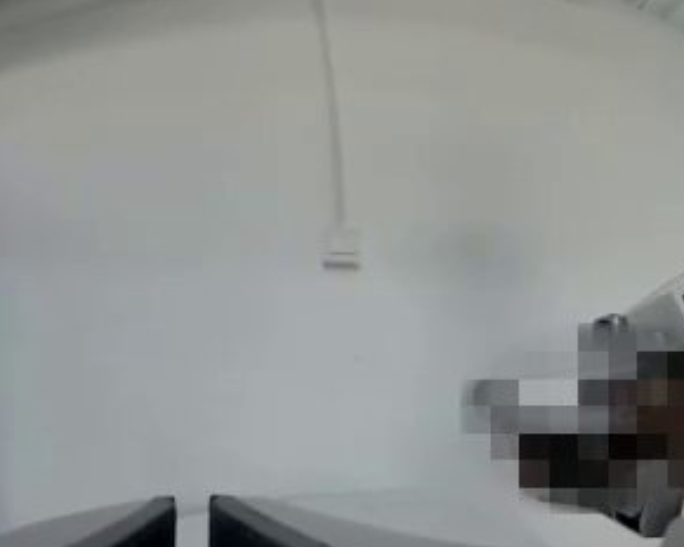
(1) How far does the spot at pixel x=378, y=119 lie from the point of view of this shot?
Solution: It's about 40.7 in away.
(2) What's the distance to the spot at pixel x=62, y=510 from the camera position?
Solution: That's 25.3 in.
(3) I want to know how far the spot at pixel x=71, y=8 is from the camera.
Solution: It's about 38.1 in away.
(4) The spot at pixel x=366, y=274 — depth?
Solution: 36.6 in, roughly.
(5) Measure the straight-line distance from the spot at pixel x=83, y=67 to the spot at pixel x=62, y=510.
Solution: It comes to 57.3 in.
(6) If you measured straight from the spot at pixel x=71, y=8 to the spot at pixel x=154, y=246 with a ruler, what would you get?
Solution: 43.6 in
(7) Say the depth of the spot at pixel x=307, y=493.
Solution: That's 30.8 in.
